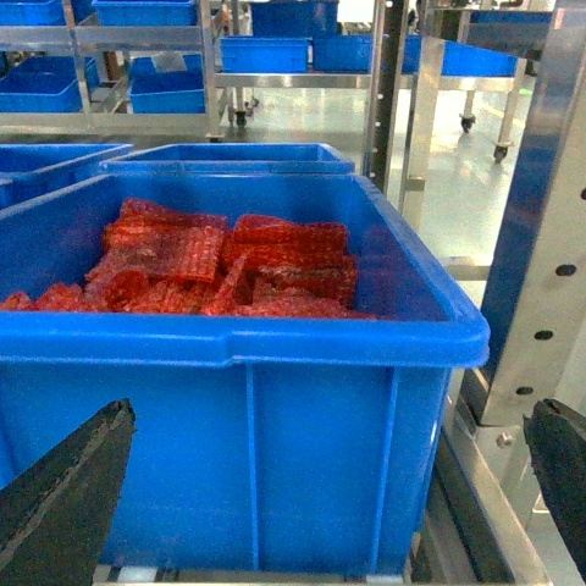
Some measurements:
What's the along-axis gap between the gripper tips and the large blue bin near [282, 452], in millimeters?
Approximately 101 millimeters
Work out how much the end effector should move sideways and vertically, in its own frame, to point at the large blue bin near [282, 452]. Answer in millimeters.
10 millimeters left, 120 millimeters down
